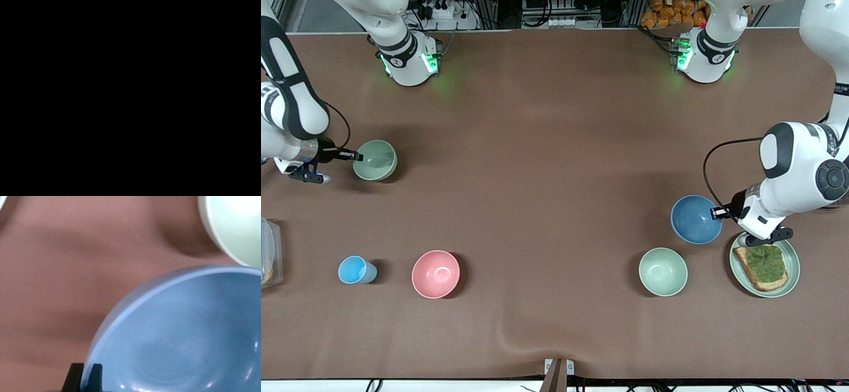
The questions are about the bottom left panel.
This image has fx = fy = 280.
### Pick the nearer of the spot at x=57, y=383 and the spot at x=149, y=308. Reply in plain English.
The spot at x=149, y=308, it seems.

### Estimate the distance from the camera to the blue bowl at x=210, y=353. Reply in plain English.
20 centimeters.

### I'm wondering how far the blue bowl at x=210, y=353 is from the spot at x=140, y=263. Reply in plain English.
roughly 11 centimeters

### Compute the depth of the spot at x=162, y=215 in camera coordinates. Reply in plain English.
Depth: 26 centimeters.

### The spot at x=225, y=258 — depth? Reply in plain English.
29 centimeters from the camera.

### Checking: how far is the spot at x=57, y=383 from the spot at x=110, y=235? Reply in plain English.
Best guess: 16 centimeters.

### i need the depth for the spot at x=110, y=235
Reply in plain English.
Approximately 26 centimeters.

### Give an estimate of the distance between the spot at x=184, y=235 and the spot at x=149, y=308. Reply in plain English.
The distance is about 13 centimeters.

